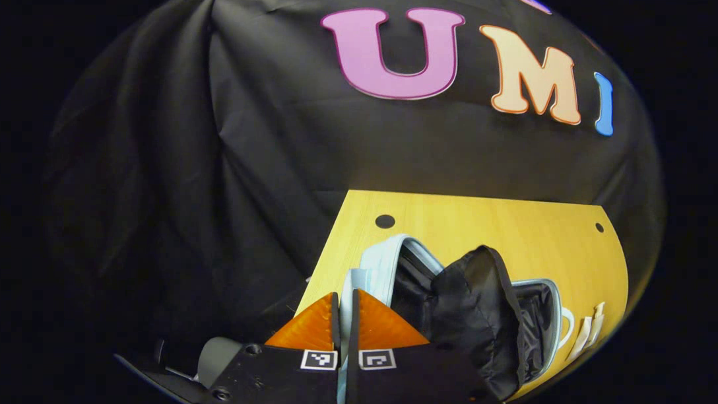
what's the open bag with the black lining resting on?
It's resting on the light wooden table.
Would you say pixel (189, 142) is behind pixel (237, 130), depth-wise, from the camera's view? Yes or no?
No
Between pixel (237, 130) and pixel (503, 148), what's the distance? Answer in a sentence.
The straight-line distance between pixel (237, 130) and pixel (503, 148) is 78.4 cm.
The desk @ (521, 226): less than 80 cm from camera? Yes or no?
Yes
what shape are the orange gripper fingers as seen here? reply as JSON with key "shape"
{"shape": "triangular"}
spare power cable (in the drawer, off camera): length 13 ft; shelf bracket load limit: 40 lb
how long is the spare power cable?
13 ft
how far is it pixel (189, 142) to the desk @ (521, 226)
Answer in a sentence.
A straight line from pixel (189, 142) to the desk @ (521, 226) would be 100.7 cm long.
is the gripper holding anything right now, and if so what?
It has a light blue strip, which looks like part of the bag, between its orange fingers.
